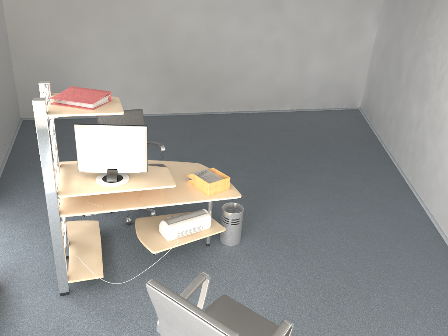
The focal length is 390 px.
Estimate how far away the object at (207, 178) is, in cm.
328.6
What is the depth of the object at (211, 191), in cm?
331.0
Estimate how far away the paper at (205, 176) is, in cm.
329.4
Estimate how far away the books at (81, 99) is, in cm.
272.0
